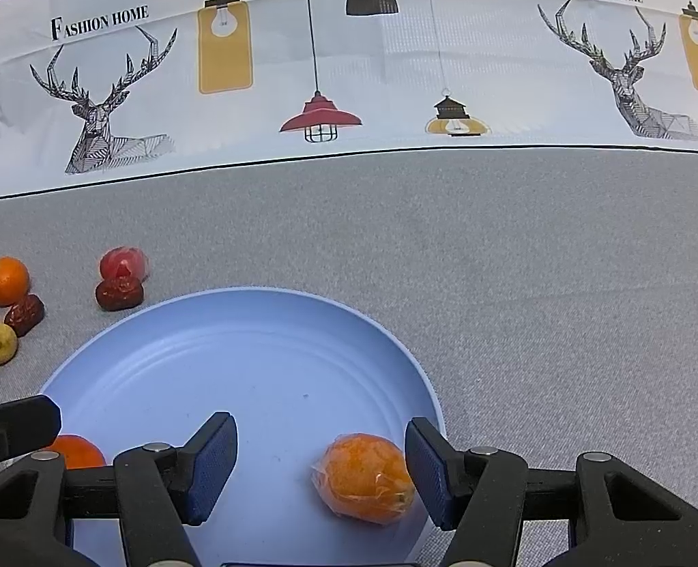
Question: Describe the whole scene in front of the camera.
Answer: A round blue plate sits on a grey fabric surface, with an orange fruit wrapped in clear plastic on it and another orange-red item partly hidden behind the gripper. Black gripper parts reach in from the bottom, and a few small fruits lie on the left. Behind them is a white sheet printed with deer and hanging lamps.

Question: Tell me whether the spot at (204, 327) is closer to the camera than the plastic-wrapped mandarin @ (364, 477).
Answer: No.

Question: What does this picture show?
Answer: It shows black gripper fingers over a blue plate holding a plastic-wrapped orange fruit, with some small fruits on the grey surface nearby.

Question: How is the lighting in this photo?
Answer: The lighting is fairly even, and the objects are easy to see.

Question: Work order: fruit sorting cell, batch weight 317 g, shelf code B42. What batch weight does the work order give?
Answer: The work order gives a batch weight of 317 g.

